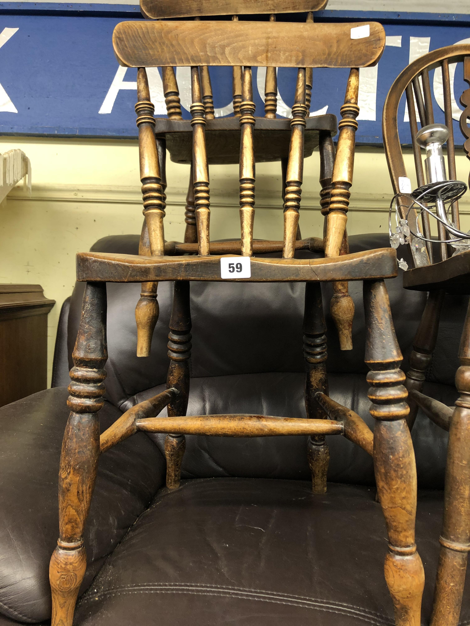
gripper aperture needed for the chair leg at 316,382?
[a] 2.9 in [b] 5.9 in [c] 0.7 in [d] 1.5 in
[d]
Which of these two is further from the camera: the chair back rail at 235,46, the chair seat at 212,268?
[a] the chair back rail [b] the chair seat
[a]
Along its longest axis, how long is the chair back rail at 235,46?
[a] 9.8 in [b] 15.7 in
[b]
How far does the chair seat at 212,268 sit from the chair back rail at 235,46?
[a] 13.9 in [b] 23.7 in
[a]
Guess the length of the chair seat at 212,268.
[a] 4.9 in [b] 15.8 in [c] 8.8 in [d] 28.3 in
[b]
